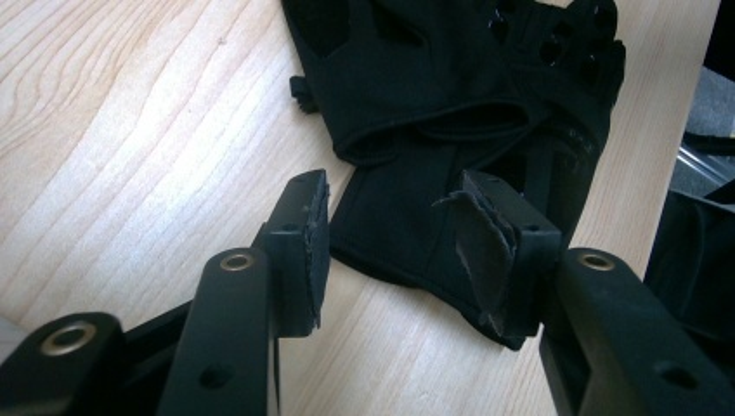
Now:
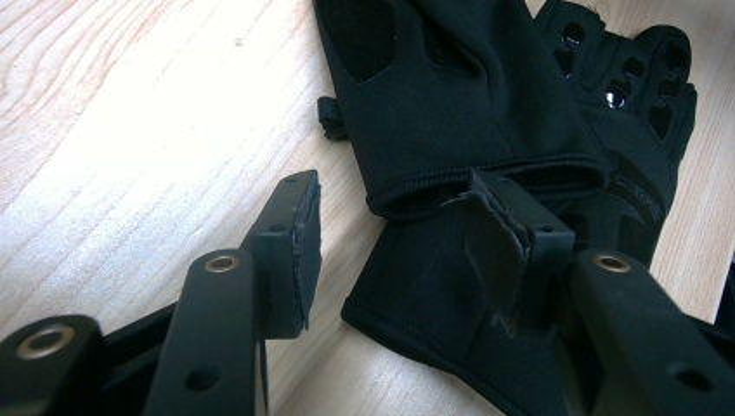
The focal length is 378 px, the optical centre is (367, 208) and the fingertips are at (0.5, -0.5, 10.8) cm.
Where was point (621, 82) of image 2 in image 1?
[553, 43]
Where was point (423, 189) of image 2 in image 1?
[376, 132]
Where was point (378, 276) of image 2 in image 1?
[347, 212]
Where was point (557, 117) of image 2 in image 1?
[487, 69]
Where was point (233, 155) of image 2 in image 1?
[223, 130]
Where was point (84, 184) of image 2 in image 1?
[106, 161]
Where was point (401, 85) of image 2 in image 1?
[355, 57]
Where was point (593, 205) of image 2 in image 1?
[532, 147]
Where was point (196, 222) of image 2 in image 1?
[197, 186]
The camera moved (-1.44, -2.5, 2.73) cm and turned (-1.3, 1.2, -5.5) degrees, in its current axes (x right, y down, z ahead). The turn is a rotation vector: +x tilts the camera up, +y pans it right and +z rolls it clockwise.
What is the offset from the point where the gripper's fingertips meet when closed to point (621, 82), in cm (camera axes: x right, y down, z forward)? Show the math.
Match in image 1: (553, 43)
Lens distortion: small
With the camera's turn undone = (553, 43) rotated by (1.3, -1.2, 5.5) degrees = (560, 53)
Shift in x = 560 - 621 = -61 px
Pixels from centre = 560 - 367 = 193 px
Depth = (focal length * move right - pixels from centre * move ahead) / shift = (378 * (-1.44) - 193 * 2.73) / (-61) = (-544.32 - 526.89) / (-61) = -1071.21 / (-61) = 17.6 cm
Right of the camera: about 12.0 cm
Down from the camera: about -5.9 cm
Offset = (right, down, depth) - fingertips = (12.0, -5.9, 17.6) - (0.5, -0.5, 10.8) = (11.5, -5.4, 6.8) cm
Between the fingers? no
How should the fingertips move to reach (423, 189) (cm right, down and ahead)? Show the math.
Match in image 1: (376, 132)
Lens distortion: small
With the camera's turn undone = (376, 132) rotated by (1.3, -1.2, 5.5) degrees = (376, 124)
Shift in y = 124 - 189 = -65 px
Pixels from centre = 124 - 208 = -84 px
Depth = (focal length * move down - pixels from centre * move ahead) / shift = (378 * (-2.5) - (-84) * 2.73) / (-65) = (-945 - (-229.32)) / (-65) = -715.68 / (-65) = 11.0 cm
Right of the camera = (x - centre x) * depth / focal length = (423 - 367) * 11.0 / 378 = 1.6 cm
Down from the camera = (y - centre y) * depth / focal length = (189 - 208) * 11.0 / 378 = -0.6 cm
Offset = (right, down, depth) - fingertips = (1.6, -0.6, 11.0) - (0.5, -0.5, 10.8) = (1.1, -0.1, 0.2) cm
Between the fingers? yes
